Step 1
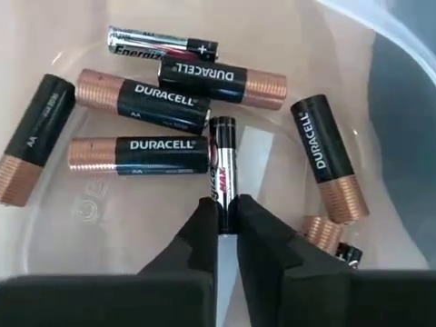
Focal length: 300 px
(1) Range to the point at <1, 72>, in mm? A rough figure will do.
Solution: That's 111mm.
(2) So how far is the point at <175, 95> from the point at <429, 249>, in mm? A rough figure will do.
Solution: roughly 114mm
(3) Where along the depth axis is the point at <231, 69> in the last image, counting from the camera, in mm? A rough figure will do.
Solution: The camera is 106mm from the point at <231, 69> in the last image.
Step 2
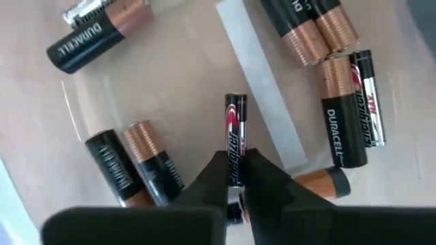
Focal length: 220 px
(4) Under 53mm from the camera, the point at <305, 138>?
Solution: No
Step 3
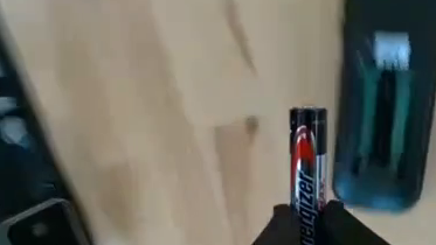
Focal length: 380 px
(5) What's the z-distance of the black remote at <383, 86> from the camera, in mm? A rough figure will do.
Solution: The black remote at <383, 86> sits about 151mm away.
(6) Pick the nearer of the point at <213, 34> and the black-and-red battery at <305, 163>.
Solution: The black-and-red battery at <305, 163> is nearer.
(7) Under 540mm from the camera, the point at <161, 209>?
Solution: Yes
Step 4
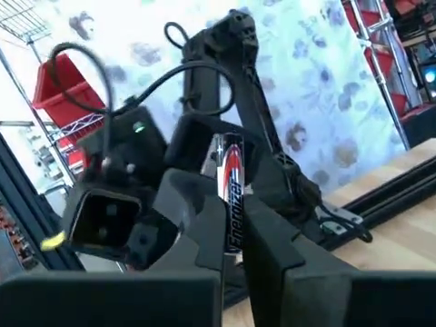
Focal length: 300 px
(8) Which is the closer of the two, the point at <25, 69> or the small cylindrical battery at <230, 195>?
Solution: The small cylindrical battery at <230, 195> is nearer.
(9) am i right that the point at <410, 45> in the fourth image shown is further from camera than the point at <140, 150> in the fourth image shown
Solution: Yes
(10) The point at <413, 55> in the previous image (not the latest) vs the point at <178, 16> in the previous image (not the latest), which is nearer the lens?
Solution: The point at <413, 55> in the previous image (not the latest) sits closer.
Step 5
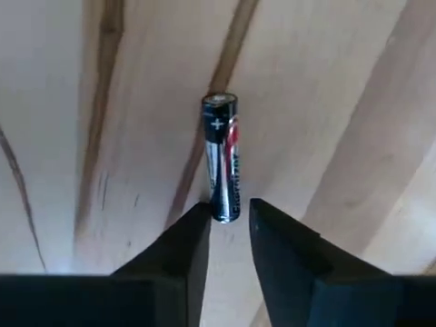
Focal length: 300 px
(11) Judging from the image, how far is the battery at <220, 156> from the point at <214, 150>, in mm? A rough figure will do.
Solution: 3mm or so.
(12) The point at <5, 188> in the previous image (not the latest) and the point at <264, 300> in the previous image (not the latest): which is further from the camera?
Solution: Looks like the point at <5, 188> in the previous image (not the latest).
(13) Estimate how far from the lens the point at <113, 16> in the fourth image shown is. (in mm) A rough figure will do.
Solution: Roughly 788mm.
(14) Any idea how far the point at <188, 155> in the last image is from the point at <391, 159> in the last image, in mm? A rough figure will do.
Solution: Around 76mm.
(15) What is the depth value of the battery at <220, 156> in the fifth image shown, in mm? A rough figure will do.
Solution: Roughly 88mm.
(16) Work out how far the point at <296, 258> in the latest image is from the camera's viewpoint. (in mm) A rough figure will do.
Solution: Roughly 67mm.
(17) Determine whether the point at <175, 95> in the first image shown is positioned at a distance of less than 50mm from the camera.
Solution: No
